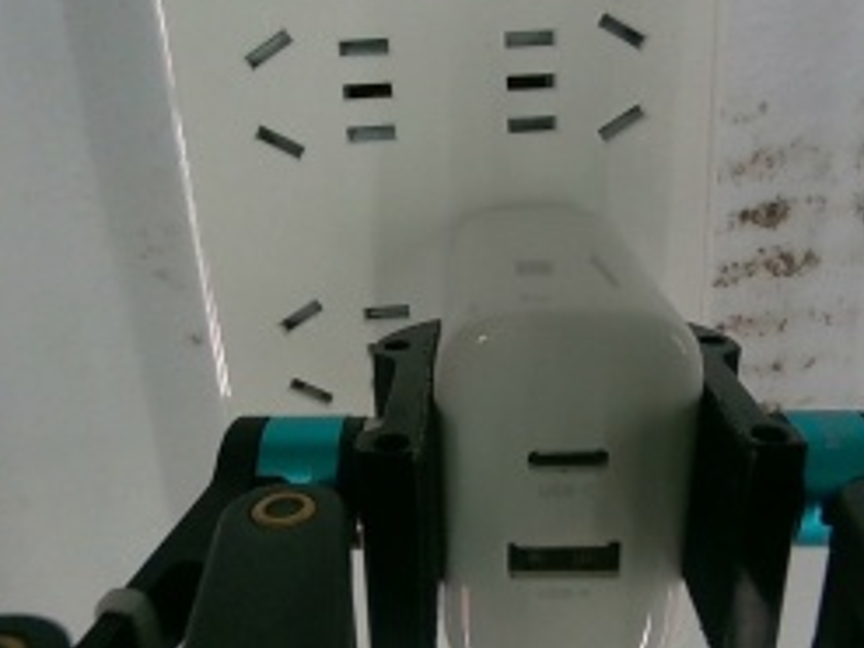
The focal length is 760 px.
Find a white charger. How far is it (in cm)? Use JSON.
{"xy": [568, 352], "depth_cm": 7.9}
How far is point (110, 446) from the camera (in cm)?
16.4
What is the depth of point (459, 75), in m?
0.117
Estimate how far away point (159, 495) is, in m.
0.168
